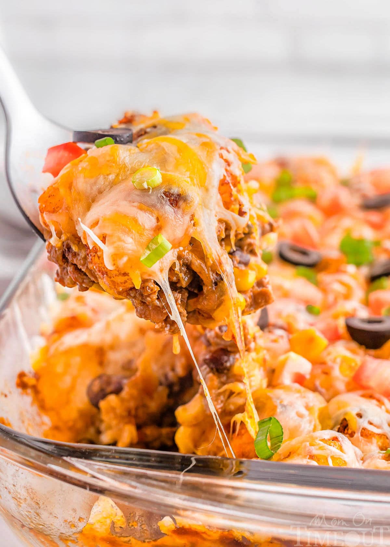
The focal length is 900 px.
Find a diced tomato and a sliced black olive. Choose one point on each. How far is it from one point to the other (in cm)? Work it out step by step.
Diced tomato: at (61, 157), depth ~ 24.9 cm
Sliced black olive: at (102, 133), depth ~ 25.3 cm
Offset in the image plane ~ 1.3 cm
Depth offset = 25.3 - 24.9 = 0.4 cm
Total distance = sqrt(offset in the image plane**2 + depth offset**2) = sqrt(1.3**2 + 0.4**2) = 1.4 cm
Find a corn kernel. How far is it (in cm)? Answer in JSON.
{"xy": [308, 343], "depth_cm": 28.4}
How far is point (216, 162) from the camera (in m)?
0.232
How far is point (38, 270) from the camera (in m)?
0.329
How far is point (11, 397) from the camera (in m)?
0.282
